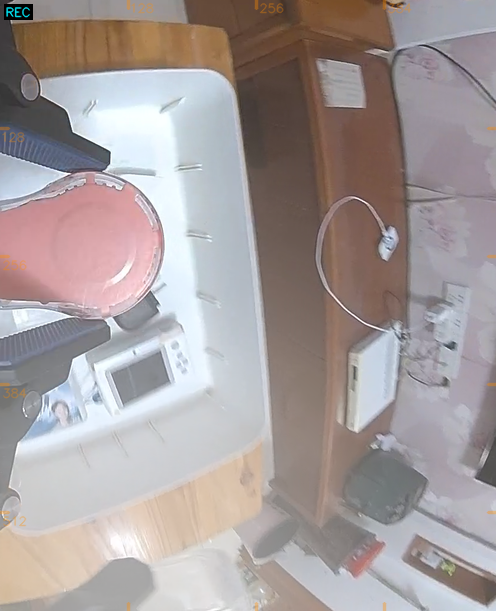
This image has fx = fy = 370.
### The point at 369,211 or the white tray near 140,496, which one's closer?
The white tray near 140,496 is nearer the lens.

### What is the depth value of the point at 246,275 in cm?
Its depth is about 27.1 cm.

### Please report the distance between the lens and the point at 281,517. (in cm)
The camera is 132.8 cm from the point at 281,517.

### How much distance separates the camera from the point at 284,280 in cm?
Estimated at 107.2 cm.

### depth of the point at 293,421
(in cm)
The camera is 128.9 cm from the point at 293,421.

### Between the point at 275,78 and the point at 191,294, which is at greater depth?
The more distant is the point at 275,78.

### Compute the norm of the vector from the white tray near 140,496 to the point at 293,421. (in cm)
The distance is about 109.2 cm.

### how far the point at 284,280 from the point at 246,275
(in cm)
Estimated: 81.0 cm.

